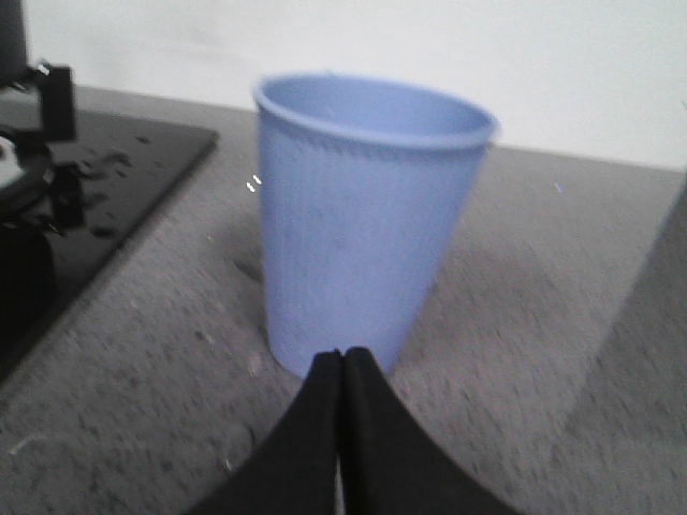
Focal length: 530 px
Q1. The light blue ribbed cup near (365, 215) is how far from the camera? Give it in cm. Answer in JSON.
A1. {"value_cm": 16.5}

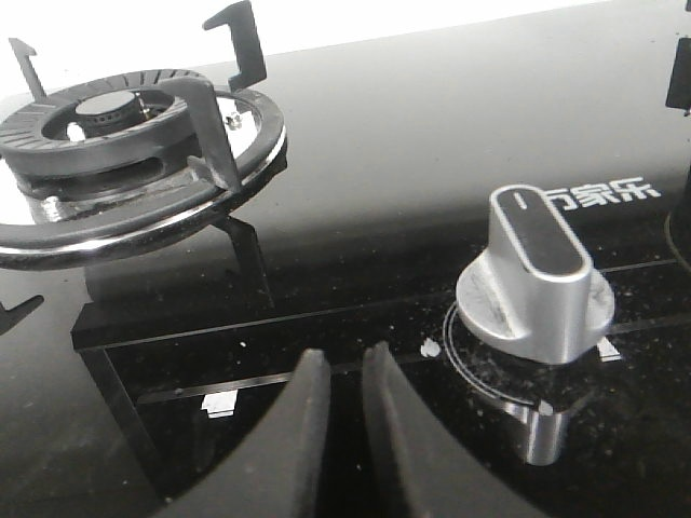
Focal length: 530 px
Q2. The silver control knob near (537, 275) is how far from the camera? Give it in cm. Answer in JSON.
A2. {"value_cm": 12.9}

